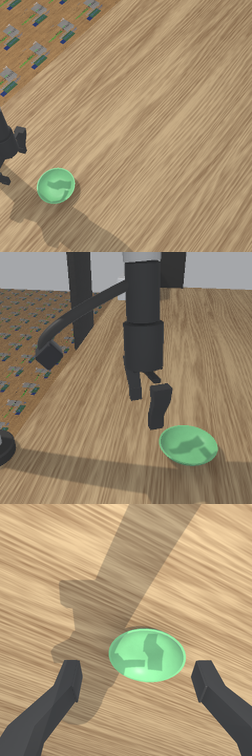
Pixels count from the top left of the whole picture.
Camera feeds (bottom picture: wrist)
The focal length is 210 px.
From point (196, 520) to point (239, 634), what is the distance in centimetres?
14.9

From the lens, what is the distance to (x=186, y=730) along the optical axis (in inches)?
16.95

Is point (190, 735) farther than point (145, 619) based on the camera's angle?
Yes

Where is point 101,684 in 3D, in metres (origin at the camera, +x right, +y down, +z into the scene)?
(-0.043, 0.096, 0.367)

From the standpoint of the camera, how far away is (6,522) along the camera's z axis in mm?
210

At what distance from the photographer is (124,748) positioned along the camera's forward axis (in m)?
0.532

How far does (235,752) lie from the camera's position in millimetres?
464

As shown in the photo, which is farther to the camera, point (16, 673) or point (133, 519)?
point (16, 673)

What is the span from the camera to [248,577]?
215mm

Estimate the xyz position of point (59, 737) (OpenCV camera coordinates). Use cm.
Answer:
(-17.6, 28.4, 54.5)

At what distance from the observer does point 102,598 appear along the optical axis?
0.254 m

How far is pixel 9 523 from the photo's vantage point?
0.691 ft

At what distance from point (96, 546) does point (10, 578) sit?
0.119 metres

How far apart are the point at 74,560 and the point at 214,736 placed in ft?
1.420

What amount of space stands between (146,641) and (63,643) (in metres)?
0.126

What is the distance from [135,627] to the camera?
0.905ft

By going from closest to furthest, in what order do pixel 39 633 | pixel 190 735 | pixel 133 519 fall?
pixel 133 519 < pixel 39 633 < pixel 190 735
